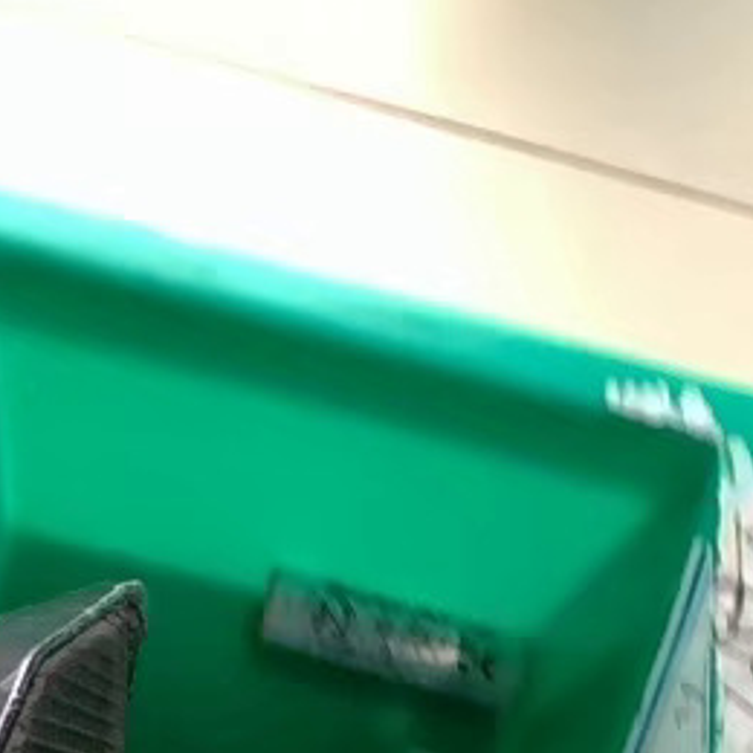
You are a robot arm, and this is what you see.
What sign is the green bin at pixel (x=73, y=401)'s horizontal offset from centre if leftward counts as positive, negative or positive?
positive

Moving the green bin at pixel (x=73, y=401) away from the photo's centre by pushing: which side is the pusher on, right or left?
right

